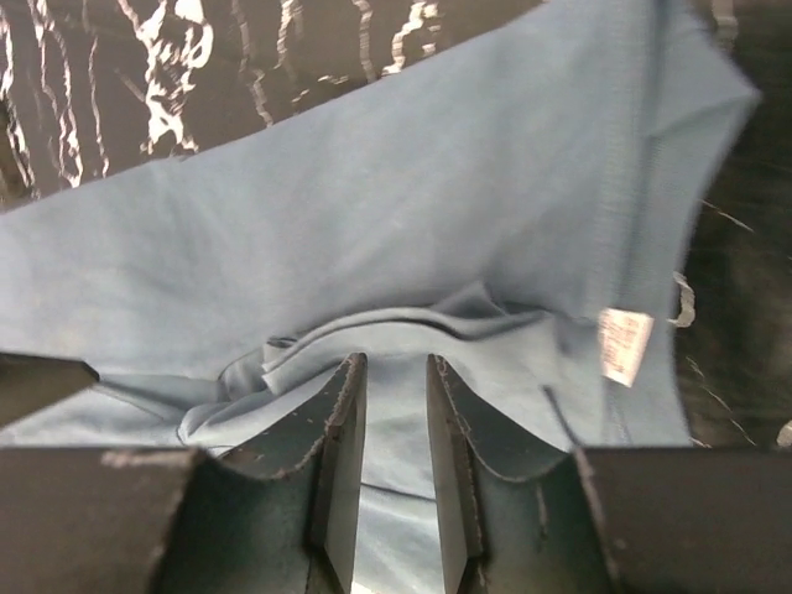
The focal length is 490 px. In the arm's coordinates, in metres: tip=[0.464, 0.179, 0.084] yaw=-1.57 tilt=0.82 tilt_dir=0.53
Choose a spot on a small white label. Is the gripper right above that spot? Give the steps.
Small white label: pixel (625, 331)
Spot straight below the gripper: (451, 333)
Gap right in the picture: about 0.059 m
Gap up in the picture: about 0.002 m
Picture right, in the arm's axes = (cos(yaw), sin(yaw)) = (cos(-1.57), sin(-1.57)) = (0.001, -1.000)
Picture up, in the arm's axes = (-sin(yaw), cos(yaw)) = (1.000, 0.001)
Move = gap right * picture right + gap up * picture up = 0.059 * (0.001, -1.000) + 0.002 * (1.000, 0.001) = (0.002, -0.059) m
New position = tip + move = (0.464, 0.179) + (0.002, -0.059) = (0.466, 0.120) m
Distance to move = sqrt(0.002^2 + (-0.059)^2) = 0.059 m
Lined up (within 0.02 m)? 0.059 >= 0.02, so no
